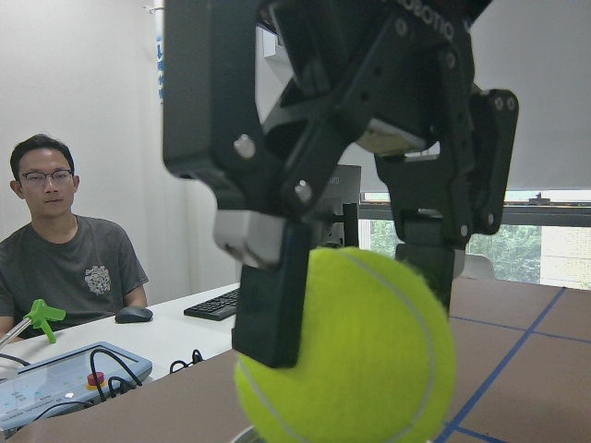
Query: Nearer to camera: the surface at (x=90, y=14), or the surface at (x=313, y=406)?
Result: the surface at (x=313, y=406)
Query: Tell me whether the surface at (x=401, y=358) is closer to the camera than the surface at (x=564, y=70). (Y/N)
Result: Y
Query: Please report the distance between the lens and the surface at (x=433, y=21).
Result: 0.134 m
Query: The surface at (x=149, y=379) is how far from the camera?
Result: 0.870 m
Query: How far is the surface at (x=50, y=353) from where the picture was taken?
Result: 1.024 m
